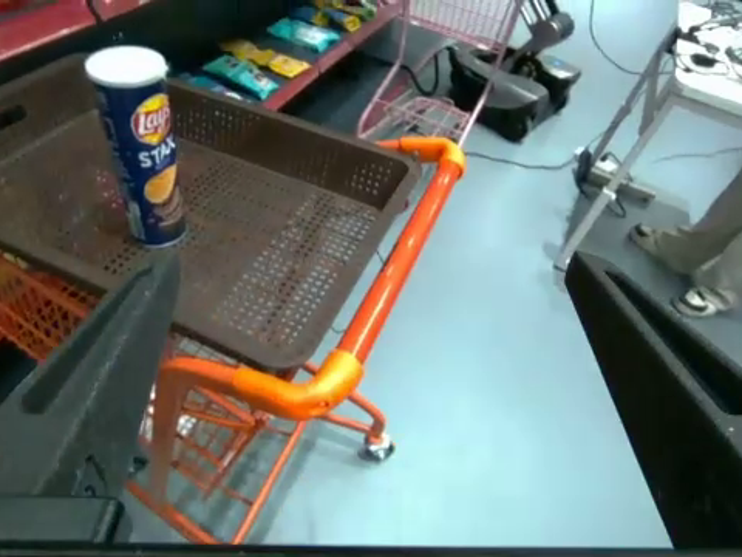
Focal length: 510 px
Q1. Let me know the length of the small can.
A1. Maybe 20.9 cm.

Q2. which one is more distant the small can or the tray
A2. I think the tray.

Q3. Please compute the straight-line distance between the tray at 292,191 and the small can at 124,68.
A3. 28.3 cm or so.

